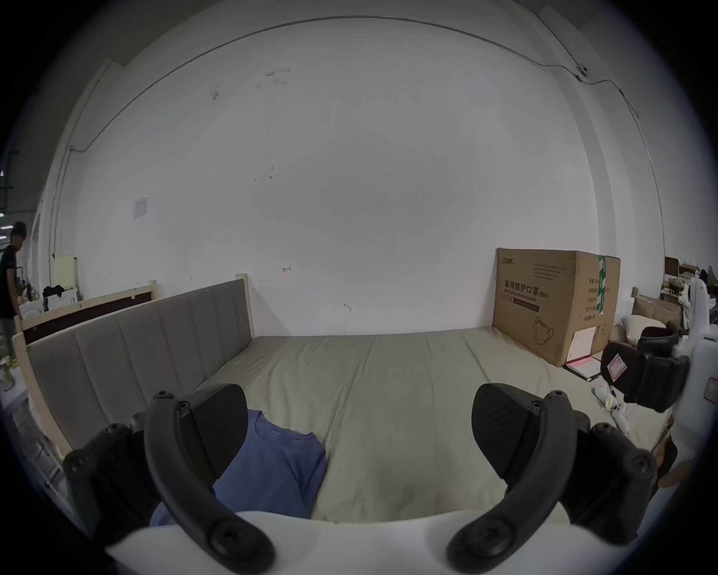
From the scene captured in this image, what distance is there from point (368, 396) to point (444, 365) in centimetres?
35.6

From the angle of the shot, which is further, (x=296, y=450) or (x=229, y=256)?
(x=229, y=256)

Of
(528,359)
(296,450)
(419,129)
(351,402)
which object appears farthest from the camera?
(419,129)

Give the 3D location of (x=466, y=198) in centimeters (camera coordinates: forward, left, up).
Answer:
(106.7, -62.2, 52.0)

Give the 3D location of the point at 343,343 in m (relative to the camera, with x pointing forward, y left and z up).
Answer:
(1.065, 0.079, -0.283)

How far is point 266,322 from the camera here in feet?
3.875

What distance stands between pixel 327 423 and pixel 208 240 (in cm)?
124.8

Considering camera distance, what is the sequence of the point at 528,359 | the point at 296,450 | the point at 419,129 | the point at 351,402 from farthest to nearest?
the point at 419,129
the point at 528,359
the point at 351,402
the point at 296,450

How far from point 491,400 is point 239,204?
1375 mm

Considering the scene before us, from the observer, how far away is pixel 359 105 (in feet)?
3.195

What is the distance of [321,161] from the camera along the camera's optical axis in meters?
1.043

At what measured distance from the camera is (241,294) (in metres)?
1.053

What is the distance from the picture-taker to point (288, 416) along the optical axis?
0.525 metres

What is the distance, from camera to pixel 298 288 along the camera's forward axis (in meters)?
1.153

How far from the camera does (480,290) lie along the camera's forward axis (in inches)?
45.68

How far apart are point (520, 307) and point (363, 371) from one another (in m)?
0.878

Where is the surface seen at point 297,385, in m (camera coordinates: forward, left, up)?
(0.690, 0.219, -0.344)

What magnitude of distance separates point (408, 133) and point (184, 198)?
151.9cm

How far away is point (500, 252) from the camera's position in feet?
3.593

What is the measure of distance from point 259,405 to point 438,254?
43.15 inches

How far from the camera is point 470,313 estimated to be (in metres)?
1.182

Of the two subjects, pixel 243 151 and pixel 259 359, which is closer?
pixel 259 359
